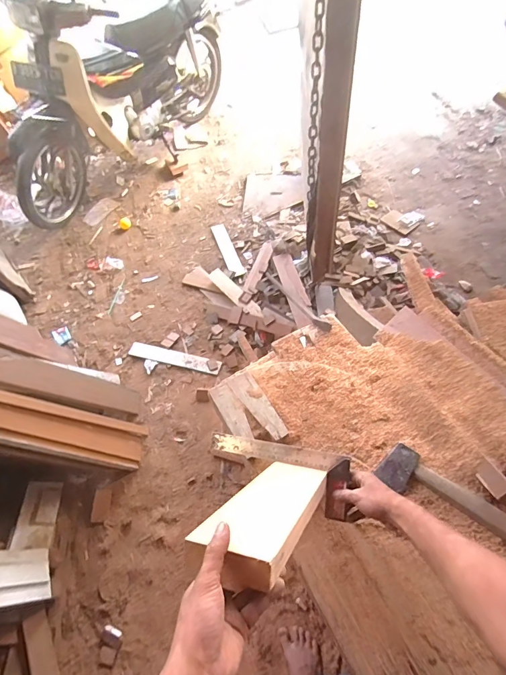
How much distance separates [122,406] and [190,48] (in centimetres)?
218.7

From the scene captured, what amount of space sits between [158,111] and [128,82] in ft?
0.916

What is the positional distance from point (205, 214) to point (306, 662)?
2.177 m

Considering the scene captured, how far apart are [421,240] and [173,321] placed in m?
1.498

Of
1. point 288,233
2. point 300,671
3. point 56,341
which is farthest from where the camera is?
point 288,233

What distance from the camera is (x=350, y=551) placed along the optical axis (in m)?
0.750

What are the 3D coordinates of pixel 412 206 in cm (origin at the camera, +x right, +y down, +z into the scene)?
(95.5, -78.6, 224.2)

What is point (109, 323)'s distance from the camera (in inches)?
75.50

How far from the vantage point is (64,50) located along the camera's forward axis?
168.1 centimetres

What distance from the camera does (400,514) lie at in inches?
23.48

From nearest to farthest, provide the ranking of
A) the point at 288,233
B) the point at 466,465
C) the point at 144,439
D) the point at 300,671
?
1. the point at 466,465
2. the point at 300,671
3. the point at 144,439
4. the point at 288,233

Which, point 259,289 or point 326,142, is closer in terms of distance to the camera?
point 326,142

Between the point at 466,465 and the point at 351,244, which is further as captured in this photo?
the point at 351,244

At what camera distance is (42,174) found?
2027 millimetres

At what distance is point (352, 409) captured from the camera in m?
0.905

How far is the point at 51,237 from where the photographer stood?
231.5 centimetres

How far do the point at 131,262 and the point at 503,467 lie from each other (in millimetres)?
1977

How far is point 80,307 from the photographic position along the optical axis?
6.543ft

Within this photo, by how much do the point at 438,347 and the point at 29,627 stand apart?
1.570 meters

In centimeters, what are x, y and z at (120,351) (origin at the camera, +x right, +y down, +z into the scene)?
(-64.5, 6.7, 182.1)

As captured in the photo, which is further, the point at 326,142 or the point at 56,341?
the point at 56,341

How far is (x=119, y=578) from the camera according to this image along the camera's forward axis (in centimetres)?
131.5

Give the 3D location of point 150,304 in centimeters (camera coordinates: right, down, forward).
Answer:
(-53.5, -17.0, 195.9)
